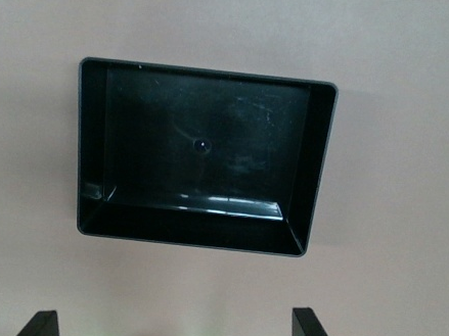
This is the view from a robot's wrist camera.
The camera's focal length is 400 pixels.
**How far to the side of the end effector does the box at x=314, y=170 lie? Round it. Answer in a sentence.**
To line the gripper up with the box at x=314, y=170, it needs to move 17 cm right.

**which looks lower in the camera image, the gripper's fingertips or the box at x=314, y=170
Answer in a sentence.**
In the camera image, the gripper's fingertips appear lower than the box at x=314, y=170.

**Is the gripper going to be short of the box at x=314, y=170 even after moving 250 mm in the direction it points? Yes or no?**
Yes

